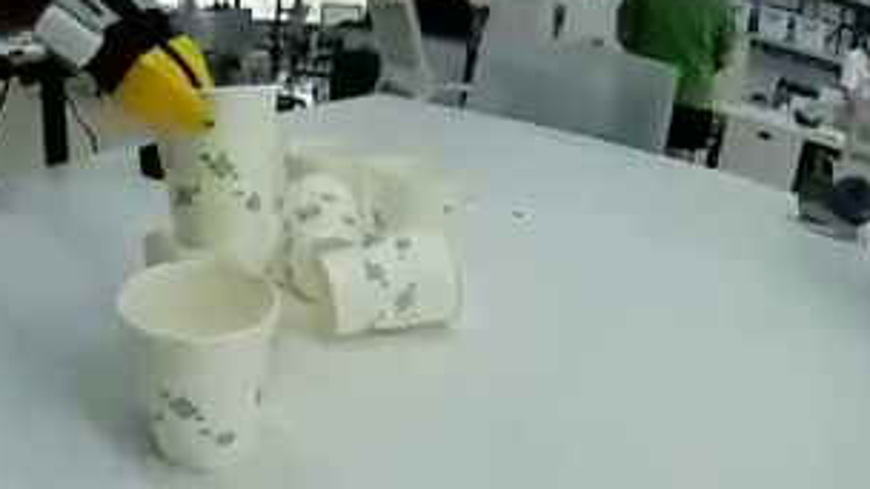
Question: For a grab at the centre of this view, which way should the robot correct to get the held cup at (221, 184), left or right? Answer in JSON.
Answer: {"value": "left"}

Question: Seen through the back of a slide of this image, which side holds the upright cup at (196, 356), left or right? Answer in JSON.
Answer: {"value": "right"}

